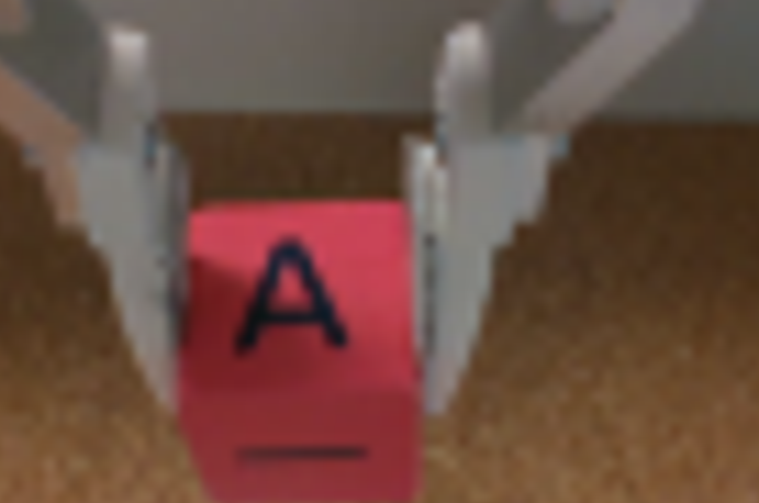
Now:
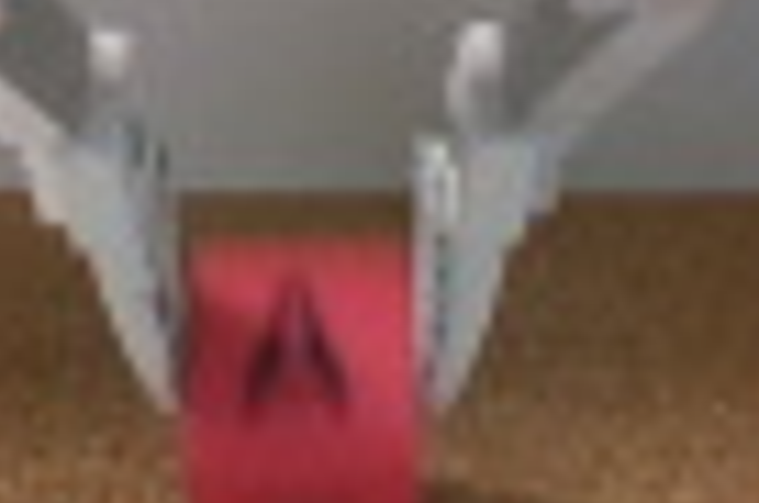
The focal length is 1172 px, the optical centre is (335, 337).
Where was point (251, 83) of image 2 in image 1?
[260, 14]
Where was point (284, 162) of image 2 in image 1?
[289, 85]
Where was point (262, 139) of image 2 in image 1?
[269, 65]
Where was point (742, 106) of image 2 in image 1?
[698, 43]
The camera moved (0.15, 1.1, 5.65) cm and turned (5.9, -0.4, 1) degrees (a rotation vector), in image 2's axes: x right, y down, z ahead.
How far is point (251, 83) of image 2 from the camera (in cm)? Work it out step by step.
In image 1: (260, 14)
Lens distortion: small
With the camera's turn undone = (260, 14) rotated by (-5.9, 0.4, -1) degrees = (265, 142)
Parallax in y = 142 - 83 = 59 px
Pixels from centre = 142 - 337 = -195 px
Depth = (focal length * move down - pixels from centre * move ahead) / parallax = (1172 * 1.1 - (-195) * 5.65) / 59 = (1289.2 - (-1101.75)) / 59 = 2390.95 / 59 = 40.5 cm
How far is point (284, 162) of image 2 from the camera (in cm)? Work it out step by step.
In image 1: (289, 85)
Lens distortion: small
With the camera's turn undone = (289, 85) rotated by (-5.9, 0.4, -1) degrees = (295, 210)
Parallax in y = 210 - 162 = 48 px
Pixels from centre = 210 - 337 = -127 px
Depth = (focal length * move down - pixels from centre * move ahead) / parallax = (1172 * 1.1 - (-127) * 5.65) / 48 = (1289.2 - (-717.55)) / 48 = 2006.75 / 48 = 41.8 cm
